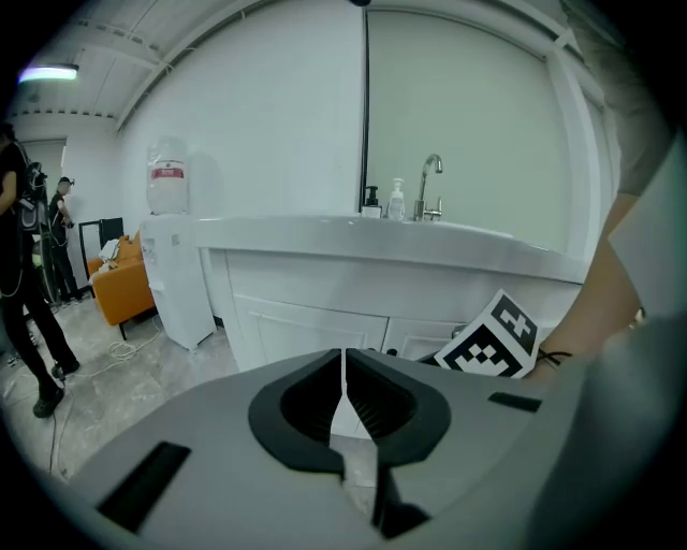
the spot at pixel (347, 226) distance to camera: 7.2 in
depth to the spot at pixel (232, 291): 11.0 in
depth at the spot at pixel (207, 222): 8.2 in
